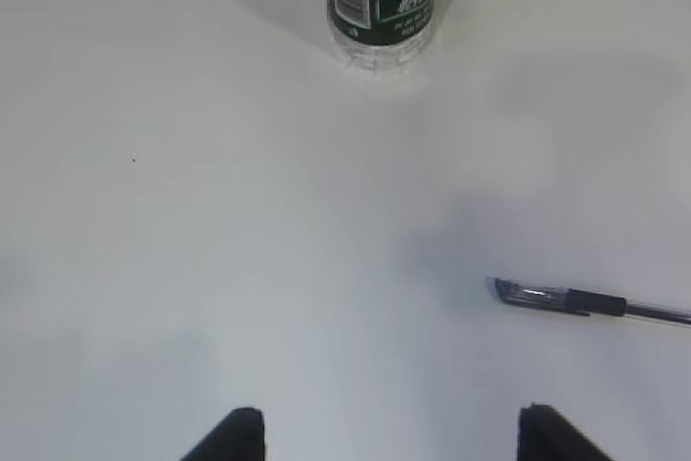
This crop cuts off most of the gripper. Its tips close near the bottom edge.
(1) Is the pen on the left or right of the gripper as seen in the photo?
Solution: The answer is right.
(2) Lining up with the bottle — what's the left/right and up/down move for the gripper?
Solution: Slide 0.003 metres left and 0.077 metres up.
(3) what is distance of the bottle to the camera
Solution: 0.338 metres.
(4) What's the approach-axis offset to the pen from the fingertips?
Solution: About 0.205 metres.
